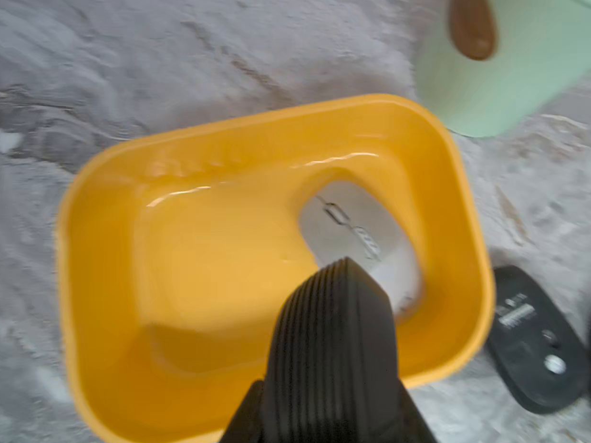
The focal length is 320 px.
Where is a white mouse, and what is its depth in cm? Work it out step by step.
Position in the image: (347, 226)
Endpoints: (311, 197), (416, 302)
Span in pixels = √((416 - 311)² + (302 - 197)²) = 148 px
True span ≈ 10.1 cm
Distance = focal length × true span / span in pixels = 320 × 10.1 / 148 = 21.8 cm
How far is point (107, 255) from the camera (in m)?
0.216
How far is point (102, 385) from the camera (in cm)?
18.4
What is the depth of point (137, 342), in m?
0.224
